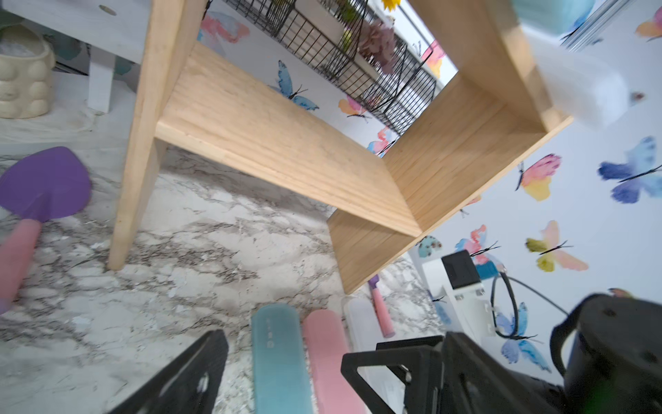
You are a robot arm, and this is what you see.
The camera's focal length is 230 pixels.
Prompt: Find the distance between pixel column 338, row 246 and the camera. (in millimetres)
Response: 548 mm

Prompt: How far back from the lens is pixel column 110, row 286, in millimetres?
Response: 269 mm

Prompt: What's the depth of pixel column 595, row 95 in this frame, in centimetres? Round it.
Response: 19 cm

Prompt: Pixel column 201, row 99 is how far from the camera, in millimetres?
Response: 228 mm

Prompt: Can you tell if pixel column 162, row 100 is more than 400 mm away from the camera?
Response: No

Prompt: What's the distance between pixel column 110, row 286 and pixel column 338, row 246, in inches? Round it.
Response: 15 in

